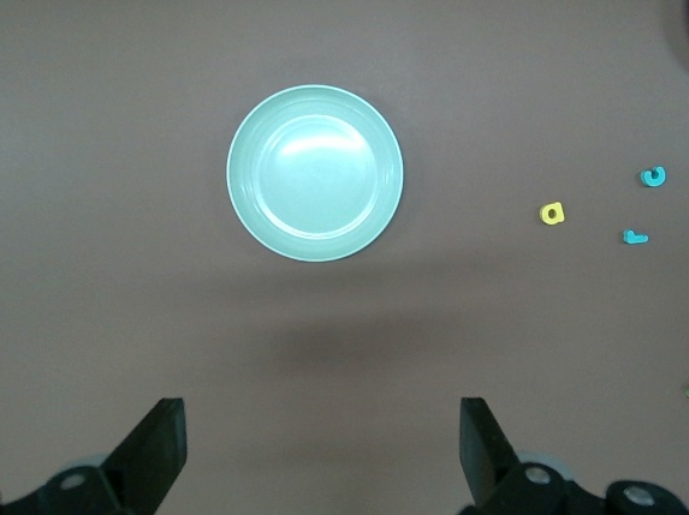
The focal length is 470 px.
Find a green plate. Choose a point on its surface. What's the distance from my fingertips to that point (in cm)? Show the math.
Where the fingertips would meet: at (324, 408), depth ≈ 16.4 cm
Green plate: at (314, 161), depth ≈ 53.9 cm
Forward = object depth − fingertip depth = 53.9 − 16.4 = 37.5 cm
Right of the fingertips ≈ -3.5 cm
Down from the fingertips ≈ -14.4 cm
Total distance = √(forward² + right² + down²) = √(37.5² + (-3.5)² + (-14.4)²) = 40.3 cm
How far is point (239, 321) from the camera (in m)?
0.566
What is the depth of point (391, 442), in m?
0.584
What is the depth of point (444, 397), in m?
0.578
